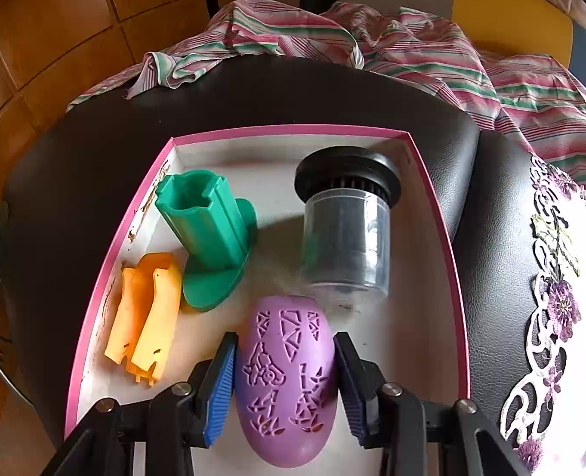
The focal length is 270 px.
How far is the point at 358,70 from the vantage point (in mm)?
332

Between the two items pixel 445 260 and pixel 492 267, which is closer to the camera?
pixel 445 260

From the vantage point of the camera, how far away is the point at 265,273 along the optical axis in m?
0.148

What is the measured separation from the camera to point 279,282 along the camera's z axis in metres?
0.144

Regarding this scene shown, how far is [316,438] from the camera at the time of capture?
78mm

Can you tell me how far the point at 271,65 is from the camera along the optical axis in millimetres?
356

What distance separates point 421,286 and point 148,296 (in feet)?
0.486

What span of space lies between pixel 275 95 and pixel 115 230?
0.232 metres

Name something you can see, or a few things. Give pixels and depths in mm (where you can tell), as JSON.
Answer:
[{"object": "purple egg-shaped case", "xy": [287, 380], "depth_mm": 86}, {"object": "green holder", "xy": [205, 229], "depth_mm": 117}, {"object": "embroidered mat", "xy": [562, 311]}, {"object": "pink-rimmed tray", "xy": [119, 242], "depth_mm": 141}, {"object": "black cap", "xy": [346, 166], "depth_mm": 118}]

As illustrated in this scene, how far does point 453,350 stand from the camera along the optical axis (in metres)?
0.094

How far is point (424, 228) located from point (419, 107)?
216mm

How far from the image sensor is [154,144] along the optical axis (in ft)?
0.834

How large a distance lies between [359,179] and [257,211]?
7.8 cm

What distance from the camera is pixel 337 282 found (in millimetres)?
102

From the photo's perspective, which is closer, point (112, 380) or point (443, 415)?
point (443, 415)

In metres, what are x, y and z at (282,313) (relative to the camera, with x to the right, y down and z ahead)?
(-0.004, 0.031, 0.104)

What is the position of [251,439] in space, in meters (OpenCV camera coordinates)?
(-0.016, 0.076, 0.078)

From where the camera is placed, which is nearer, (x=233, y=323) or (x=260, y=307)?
(x=260, y=307)
